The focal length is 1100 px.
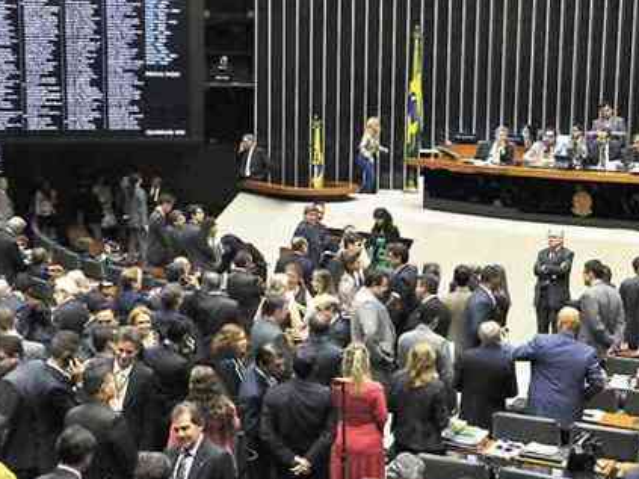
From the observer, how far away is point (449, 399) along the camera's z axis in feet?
22.9

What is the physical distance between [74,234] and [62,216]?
0.56 metres

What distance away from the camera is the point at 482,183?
1511cm

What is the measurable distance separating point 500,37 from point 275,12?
3.83 metres

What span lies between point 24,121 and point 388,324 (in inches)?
361

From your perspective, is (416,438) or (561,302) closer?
(416,438)

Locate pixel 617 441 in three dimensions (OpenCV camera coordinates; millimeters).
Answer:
(1710, 1163, 6275)

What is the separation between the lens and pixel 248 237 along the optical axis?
1609 centimetres

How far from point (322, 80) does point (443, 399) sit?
42.9 ft

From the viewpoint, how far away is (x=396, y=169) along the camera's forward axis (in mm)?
18750

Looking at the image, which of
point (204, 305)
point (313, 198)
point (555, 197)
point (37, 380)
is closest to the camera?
point (37, 380)

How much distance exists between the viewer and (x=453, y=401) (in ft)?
23.7

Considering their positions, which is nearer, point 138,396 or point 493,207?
point 138,396

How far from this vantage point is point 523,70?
715 inches

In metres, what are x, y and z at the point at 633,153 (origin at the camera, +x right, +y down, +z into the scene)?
(4.04, -1.11, 14.01)

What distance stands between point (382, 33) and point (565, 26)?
10.1ft

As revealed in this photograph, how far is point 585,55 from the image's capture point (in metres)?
17.8

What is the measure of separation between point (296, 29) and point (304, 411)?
1350 centimetres

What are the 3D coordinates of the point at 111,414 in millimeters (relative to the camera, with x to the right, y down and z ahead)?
(-1010, 850, 5380)

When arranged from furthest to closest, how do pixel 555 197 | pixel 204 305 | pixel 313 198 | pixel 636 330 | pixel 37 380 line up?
1. pixel 313 198
2. pixel 555 197
3. pixel 636 330
4. pixel 204 305
5. pixel 37 380

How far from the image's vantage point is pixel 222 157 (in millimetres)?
18552

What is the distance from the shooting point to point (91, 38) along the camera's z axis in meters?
15.4

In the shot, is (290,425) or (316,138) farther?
(316,138)
